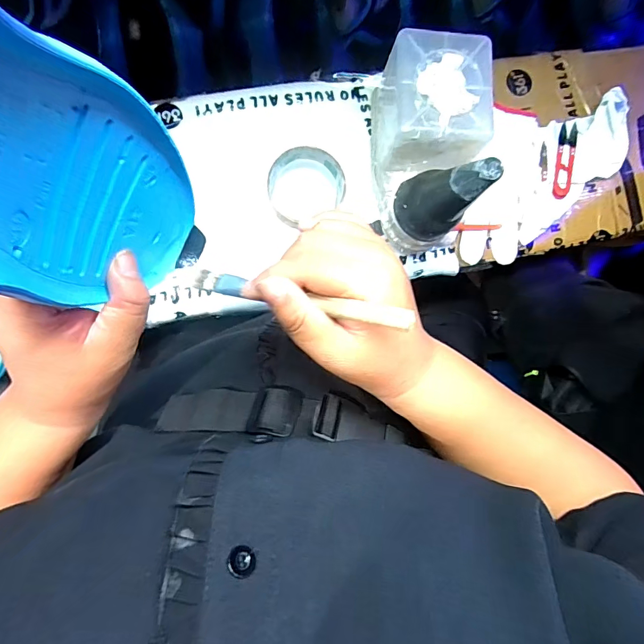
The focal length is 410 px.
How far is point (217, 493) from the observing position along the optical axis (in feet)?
0.601

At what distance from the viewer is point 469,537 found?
180mm

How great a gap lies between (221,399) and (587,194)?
51.3 centimetres

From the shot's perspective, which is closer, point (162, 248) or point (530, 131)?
point (162, 248)

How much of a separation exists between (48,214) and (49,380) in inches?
3.97

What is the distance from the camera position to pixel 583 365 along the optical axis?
2.028ft

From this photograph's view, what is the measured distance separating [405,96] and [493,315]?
48.4cm

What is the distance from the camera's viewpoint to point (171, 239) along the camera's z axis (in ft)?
0.863

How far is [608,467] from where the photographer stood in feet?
0.975

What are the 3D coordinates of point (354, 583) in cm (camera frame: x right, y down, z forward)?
(1.3, 10.9, 17.0)

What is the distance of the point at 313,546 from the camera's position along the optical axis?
181 mm

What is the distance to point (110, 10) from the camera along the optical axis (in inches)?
19.60

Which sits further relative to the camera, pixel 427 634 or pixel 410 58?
pixel 410 58

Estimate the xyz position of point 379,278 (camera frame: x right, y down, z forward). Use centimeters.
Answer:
(3.0, -2.3, 21.5)

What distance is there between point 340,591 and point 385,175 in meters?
0.396

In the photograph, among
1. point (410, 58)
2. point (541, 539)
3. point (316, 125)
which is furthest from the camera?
point (316, 125)

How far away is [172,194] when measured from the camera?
9.62 inches

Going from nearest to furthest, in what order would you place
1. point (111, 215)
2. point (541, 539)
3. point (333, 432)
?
1. point (541, 539)
2. point (111, 215)
3. point (333, 432)

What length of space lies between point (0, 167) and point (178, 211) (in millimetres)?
122

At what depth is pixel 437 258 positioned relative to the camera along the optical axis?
494 millimetres

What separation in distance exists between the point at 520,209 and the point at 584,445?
0.981 feet

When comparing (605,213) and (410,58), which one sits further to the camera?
(605,213)

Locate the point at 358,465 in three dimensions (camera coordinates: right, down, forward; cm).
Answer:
(1.9, 7.4, 21.1)
